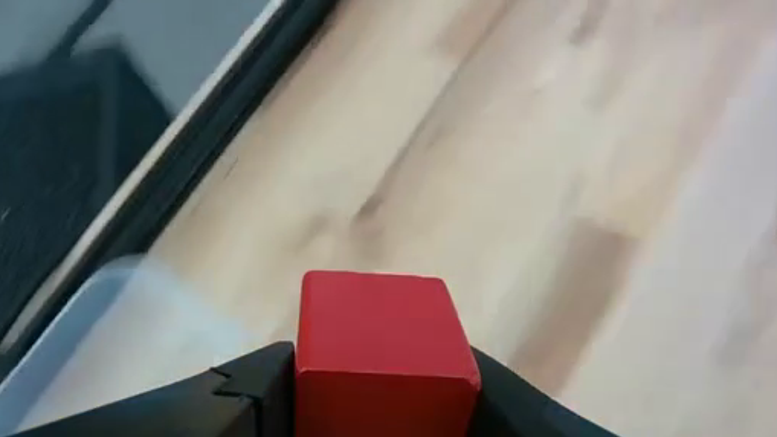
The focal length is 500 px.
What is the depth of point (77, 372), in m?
0.29
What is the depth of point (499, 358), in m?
0.24
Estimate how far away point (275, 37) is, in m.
0.32
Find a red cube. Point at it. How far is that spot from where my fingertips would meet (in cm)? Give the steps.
Where the fingertips would meet: pixel (362, 366), depth ≈ 11.0 cm
Red cube: pixel (376, 379), depth ≈ 7.9 cm
Forward = object depth − fingertip depth = 7.9 − 11.0 = -3.1 cm
Right of the fingertips ≈ -0.1 cm
Down from the fingertips ≈ -0.3 cm
Total distance = √(forward² + right² + down²) = √((-3.1)² + (-0.1)² + (-0.3)²) = 3.1 cm
